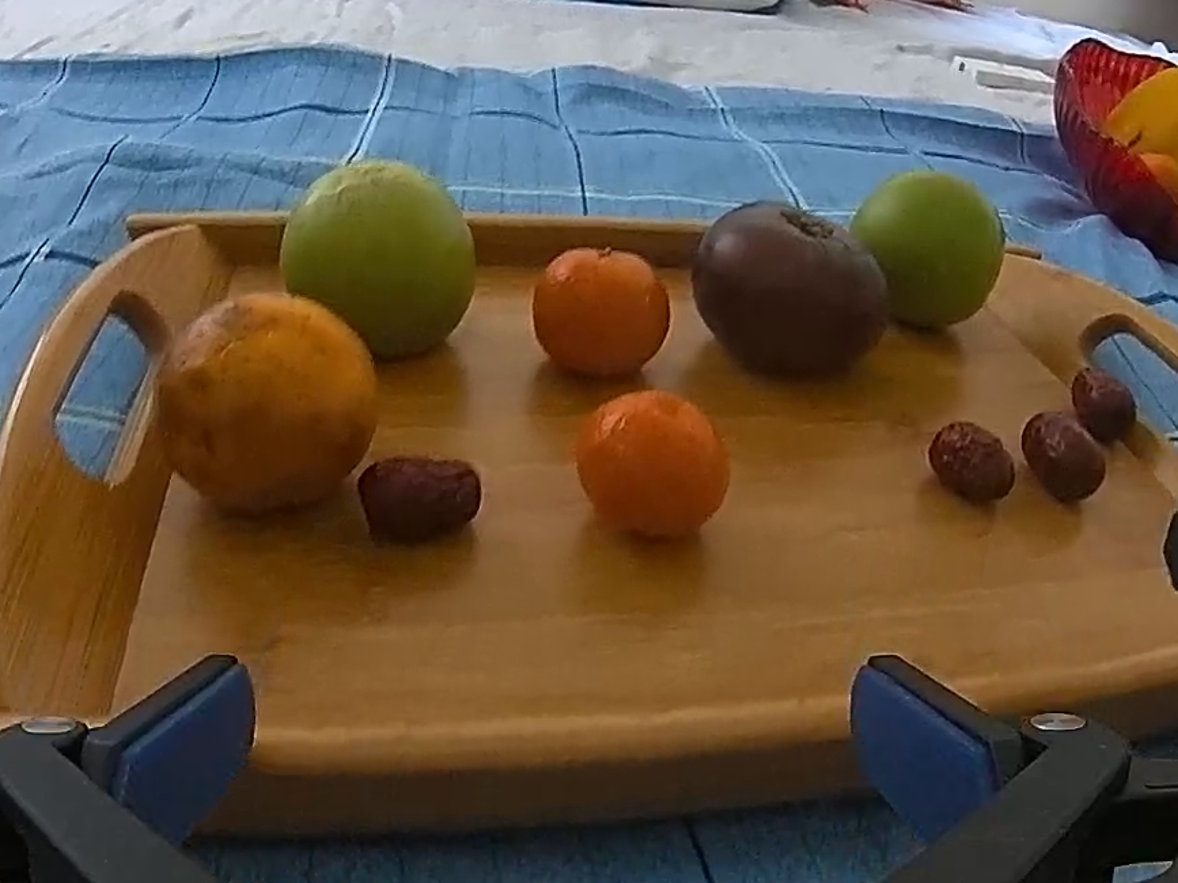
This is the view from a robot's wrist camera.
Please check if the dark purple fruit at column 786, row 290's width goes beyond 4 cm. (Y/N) Y.
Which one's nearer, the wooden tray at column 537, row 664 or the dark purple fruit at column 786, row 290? wooden tray
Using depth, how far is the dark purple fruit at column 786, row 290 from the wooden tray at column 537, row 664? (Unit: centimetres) 15.2
